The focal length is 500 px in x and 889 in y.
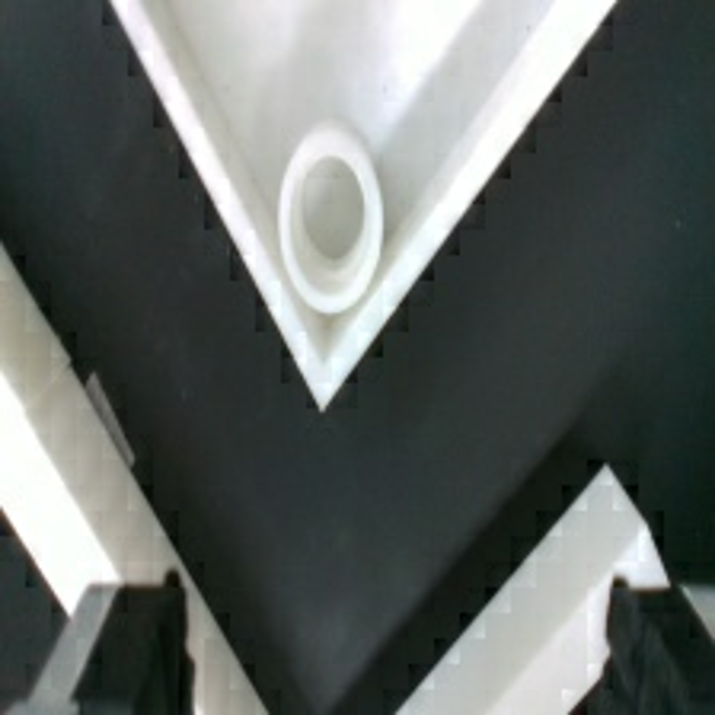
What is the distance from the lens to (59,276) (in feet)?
0.602

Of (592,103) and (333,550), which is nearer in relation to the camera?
(592,103)

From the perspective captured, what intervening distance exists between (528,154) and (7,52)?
0.180 m

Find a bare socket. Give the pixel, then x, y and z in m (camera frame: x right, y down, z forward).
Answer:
(330, 212), at (-0.011, -0.028, 0.178)

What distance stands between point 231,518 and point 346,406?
53 millimetres

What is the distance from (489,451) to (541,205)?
56 millimetres

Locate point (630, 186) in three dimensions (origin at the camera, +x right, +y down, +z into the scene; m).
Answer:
(0.098, -0.034, 0.186)

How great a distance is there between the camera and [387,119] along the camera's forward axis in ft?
0.576

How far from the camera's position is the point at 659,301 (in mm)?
194

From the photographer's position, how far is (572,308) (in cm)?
19.1

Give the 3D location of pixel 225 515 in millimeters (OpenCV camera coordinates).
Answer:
(-55, 37, 201)

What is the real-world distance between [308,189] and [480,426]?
8.4 centimetres

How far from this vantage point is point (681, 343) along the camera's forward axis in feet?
0.650

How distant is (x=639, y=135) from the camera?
18.3 centimetres

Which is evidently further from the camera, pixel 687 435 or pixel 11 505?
pixel 687 435

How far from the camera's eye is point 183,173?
0.587 ft

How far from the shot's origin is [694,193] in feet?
0.619
